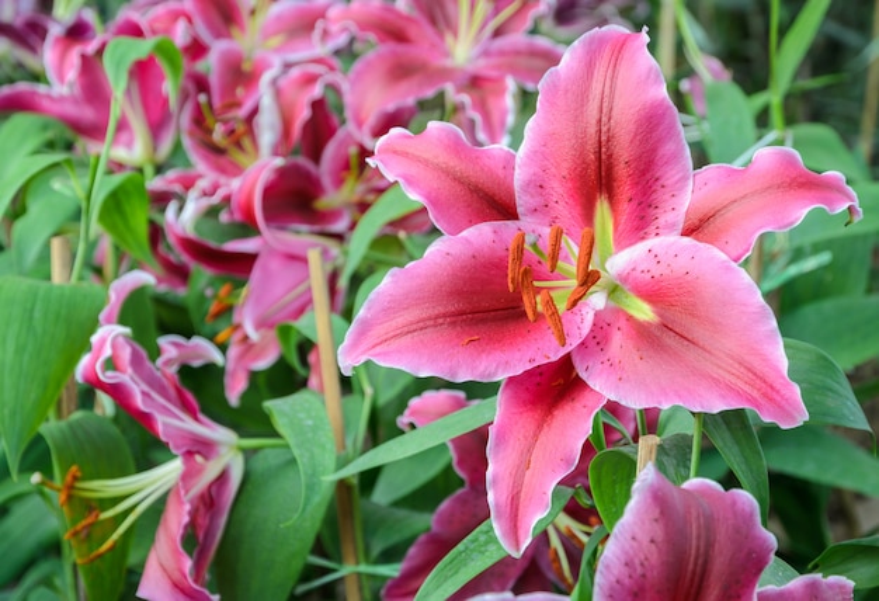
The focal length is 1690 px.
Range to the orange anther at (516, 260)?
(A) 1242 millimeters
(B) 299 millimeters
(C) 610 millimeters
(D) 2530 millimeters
(C)
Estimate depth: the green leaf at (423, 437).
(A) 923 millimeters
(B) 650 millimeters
(B)
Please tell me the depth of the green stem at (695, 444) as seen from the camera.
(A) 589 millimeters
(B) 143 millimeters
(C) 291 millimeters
(A)
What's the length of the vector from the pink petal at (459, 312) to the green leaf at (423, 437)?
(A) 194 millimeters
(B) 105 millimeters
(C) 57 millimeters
(C)
